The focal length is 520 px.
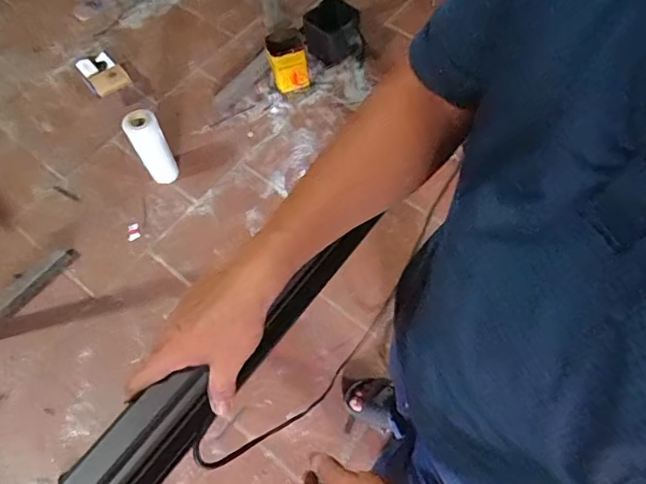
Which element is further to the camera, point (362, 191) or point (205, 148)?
point (205, 148)

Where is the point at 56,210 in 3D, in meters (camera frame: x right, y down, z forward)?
(-0.832, -0.098, 1.615)

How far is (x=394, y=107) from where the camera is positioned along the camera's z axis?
0.427 m

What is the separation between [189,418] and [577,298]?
35.2 cm

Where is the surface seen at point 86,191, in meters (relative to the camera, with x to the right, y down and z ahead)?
(-0.754, -0.161, 1.650)

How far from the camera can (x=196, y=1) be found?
2.023 meters

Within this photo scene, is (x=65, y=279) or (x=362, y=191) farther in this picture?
(x=65, y=279)

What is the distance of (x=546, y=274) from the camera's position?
30.8 cm

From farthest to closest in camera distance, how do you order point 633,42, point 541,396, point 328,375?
point 328,375
point 541,396
point 633,42

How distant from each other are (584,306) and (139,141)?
1396 millimetres

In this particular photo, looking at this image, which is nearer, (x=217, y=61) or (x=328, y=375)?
(x=328, y=375)

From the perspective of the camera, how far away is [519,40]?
12.27 inches

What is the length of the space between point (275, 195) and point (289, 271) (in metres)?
1.188

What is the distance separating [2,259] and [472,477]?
1523 millimetres

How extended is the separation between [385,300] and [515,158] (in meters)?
1.139

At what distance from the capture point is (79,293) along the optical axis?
1.459 m

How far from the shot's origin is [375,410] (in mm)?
1265

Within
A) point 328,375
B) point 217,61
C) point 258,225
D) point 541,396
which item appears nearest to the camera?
point 541,396

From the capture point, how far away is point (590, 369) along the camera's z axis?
0.926 ft

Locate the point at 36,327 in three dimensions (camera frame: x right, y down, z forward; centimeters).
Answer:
(-78.4, 23.4, 141.7)

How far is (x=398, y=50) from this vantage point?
182.8 cm

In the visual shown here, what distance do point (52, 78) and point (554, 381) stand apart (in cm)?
194.5

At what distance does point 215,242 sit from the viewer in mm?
1537
